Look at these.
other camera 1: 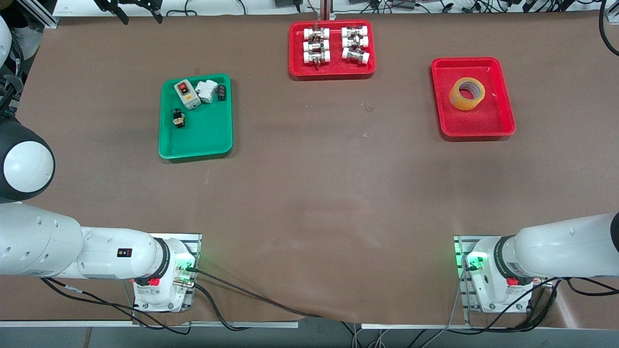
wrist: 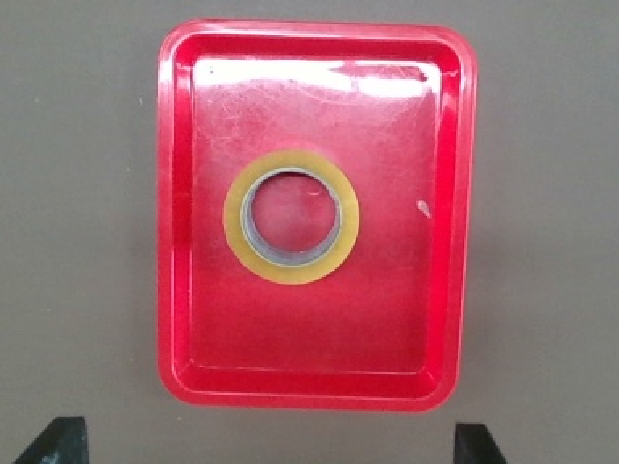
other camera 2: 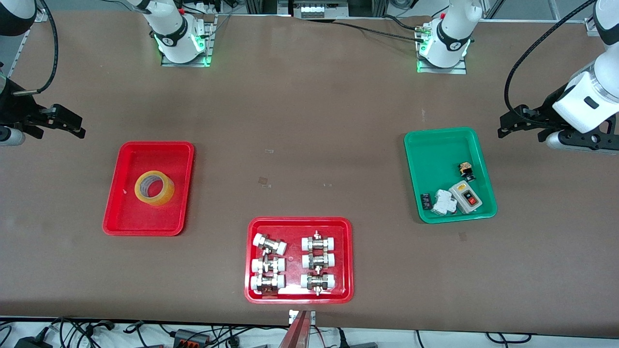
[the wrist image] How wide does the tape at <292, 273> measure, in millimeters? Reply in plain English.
Edge to edge, the tape at <292, 273> spans 110 mm.

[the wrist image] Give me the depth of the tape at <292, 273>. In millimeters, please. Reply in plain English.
The tape at <292, 273> sits 519 mm from the camera.

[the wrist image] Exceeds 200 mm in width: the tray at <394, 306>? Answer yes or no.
Yes

